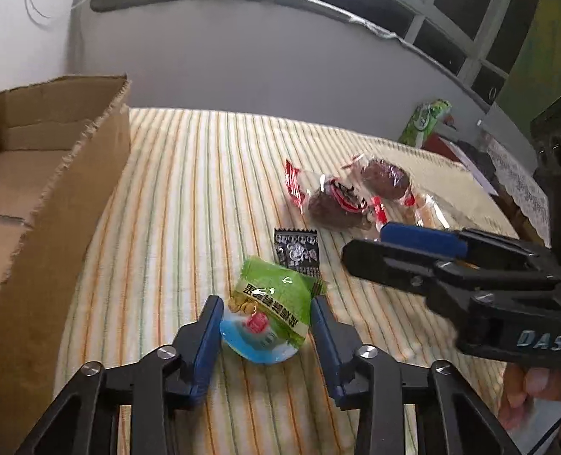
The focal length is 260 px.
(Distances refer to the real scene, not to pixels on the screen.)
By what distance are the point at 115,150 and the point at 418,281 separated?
174 mm

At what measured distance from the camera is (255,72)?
0.603m

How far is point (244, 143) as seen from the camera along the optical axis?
0.227 m

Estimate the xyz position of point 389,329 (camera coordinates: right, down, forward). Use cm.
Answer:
(6.7, 6.1, 14.2)

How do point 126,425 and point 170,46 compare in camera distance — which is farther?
point 170,46

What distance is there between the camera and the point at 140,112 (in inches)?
8.58

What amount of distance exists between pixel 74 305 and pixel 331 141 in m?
0.279

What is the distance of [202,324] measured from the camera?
0.307ft

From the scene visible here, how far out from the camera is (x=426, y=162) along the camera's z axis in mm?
351

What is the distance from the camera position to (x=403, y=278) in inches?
3.92

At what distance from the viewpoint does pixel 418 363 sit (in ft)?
0.423

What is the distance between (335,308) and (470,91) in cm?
117.5

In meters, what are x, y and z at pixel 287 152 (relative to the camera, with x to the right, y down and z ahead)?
(0.007, -0.070, 0.237)

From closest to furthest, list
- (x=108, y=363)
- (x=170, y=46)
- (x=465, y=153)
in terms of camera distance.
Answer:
(x=108, y=363)
(x=170, y=46)
(x=465, y=153)

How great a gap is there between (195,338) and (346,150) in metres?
0.254

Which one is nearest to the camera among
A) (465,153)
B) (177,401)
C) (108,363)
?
(177,401)

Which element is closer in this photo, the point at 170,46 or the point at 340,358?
the point at 340,358

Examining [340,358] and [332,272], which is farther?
[332,272]

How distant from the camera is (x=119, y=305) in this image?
0.345 feet

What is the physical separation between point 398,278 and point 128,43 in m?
0.700

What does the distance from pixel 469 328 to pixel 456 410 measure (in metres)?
0.026

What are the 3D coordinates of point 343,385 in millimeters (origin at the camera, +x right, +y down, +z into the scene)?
(20, 49, 69)

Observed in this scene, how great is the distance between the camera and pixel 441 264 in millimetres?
88
